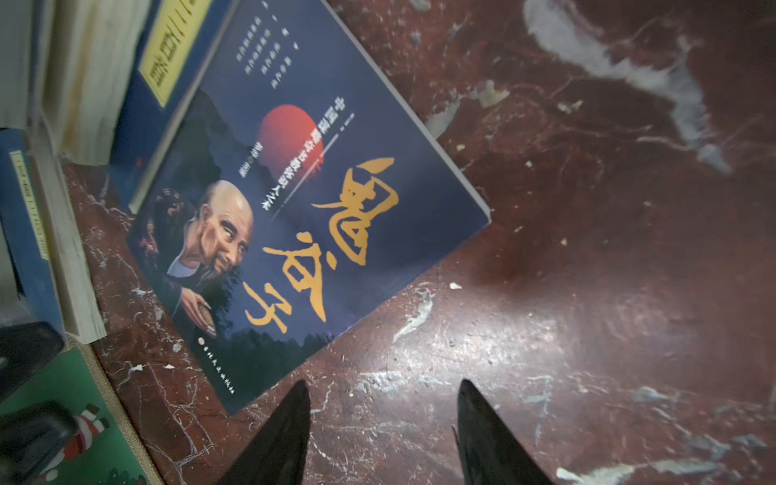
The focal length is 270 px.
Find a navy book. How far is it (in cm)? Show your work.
Pixel: (308, 201)
Edges: (195, 94), (363, 316)
Size in the image = sqrt((363 - 195)^2 + (316 - 94)^2) = 278 px
Physical size ≈ 14.3 cm
Depth = focal length * physical size / size in the image = 270 * 14.3 / 278 = 13.9 cm
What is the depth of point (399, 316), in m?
0.146
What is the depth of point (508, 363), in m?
0.129
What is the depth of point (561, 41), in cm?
9.8
